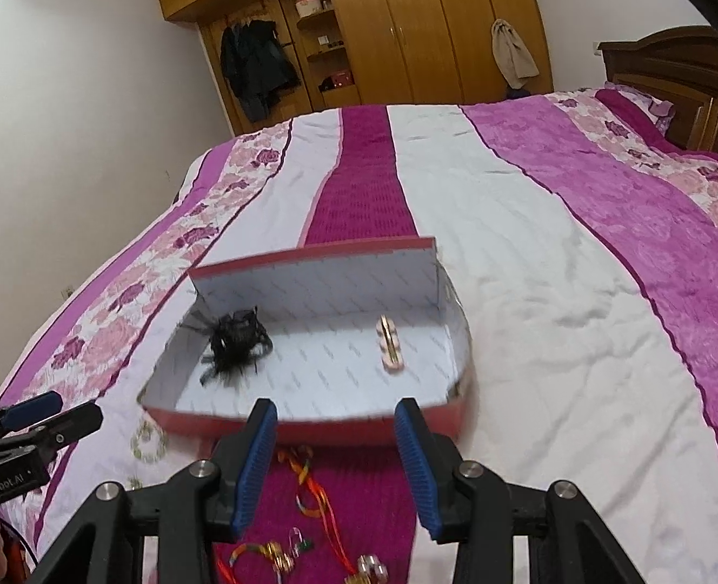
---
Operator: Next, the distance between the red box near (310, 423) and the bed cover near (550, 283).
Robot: Just about 11.2 inches.
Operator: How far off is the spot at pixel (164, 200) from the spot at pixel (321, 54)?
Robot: Around 71.1 inches.
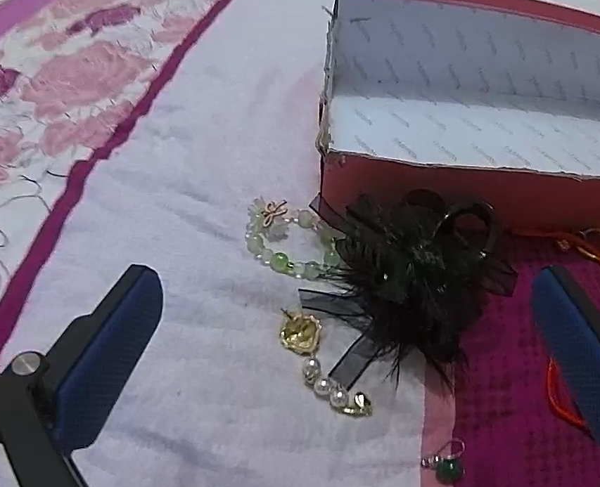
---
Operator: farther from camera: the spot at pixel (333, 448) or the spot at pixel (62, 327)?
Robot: Farther: the spot at pixel (62, 327)
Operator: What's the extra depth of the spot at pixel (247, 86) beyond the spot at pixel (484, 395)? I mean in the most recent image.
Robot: About 5.7 inches.
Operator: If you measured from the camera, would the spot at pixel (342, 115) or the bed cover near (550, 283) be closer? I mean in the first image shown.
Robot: The bed cover near (550, 283) is nearer the lens.
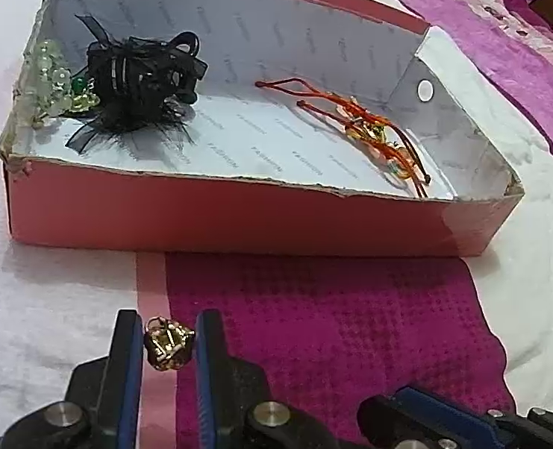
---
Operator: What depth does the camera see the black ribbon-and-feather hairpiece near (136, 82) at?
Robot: The camera is 8.8 inches from the black ribbon-and-feather hairpiece near (136, 82).
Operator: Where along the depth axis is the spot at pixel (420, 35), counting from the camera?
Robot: It's about 12.3 inches away.
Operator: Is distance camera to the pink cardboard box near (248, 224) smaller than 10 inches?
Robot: yes
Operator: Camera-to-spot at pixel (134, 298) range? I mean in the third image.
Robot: It's roughly 6.5 inches from the lens.
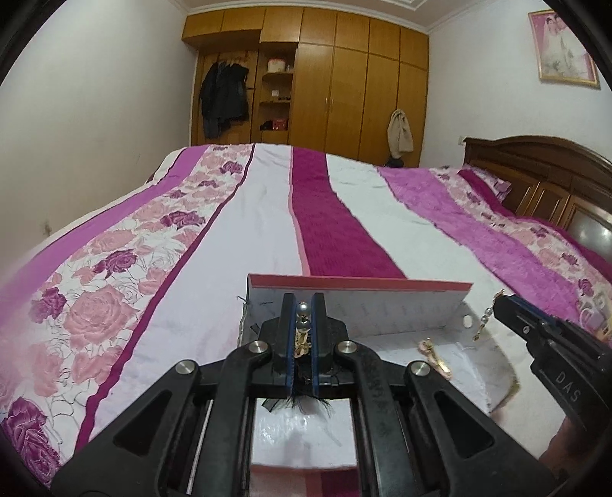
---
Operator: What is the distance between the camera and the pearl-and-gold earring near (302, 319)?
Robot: Looks like 4.6 inches.
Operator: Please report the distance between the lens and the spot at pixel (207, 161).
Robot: Maybe 38.9 inches.
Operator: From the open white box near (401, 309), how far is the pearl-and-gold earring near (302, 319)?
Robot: ~7.0 inches
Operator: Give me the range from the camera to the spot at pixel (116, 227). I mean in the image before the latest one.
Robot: The depth is 6.5 inches.
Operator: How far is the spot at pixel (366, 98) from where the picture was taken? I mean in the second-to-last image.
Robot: 14.0 inches, roughly.
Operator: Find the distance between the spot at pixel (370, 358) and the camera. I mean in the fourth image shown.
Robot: I'd say 2.8 inches.
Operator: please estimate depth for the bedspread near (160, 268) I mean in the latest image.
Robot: I'd say 12.5 inches.
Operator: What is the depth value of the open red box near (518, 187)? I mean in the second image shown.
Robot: Roughly 7.2 inches.
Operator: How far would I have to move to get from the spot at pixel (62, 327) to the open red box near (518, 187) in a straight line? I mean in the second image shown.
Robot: approx 8.7 inches
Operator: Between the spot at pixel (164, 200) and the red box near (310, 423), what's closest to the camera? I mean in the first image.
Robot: The red box near (310, 423) is nearer the lens.
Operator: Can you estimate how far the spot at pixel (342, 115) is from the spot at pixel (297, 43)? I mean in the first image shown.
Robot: Around 80.2 inches.
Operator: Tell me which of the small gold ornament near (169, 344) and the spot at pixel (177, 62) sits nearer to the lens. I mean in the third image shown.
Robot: the small gold ornament near (169, 344)
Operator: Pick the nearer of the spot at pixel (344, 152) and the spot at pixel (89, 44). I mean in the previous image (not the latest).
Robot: The spot at pixel (89, 44) is nearer the lens.
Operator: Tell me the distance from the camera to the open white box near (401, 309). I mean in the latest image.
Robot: Maybe 9.7 inches.
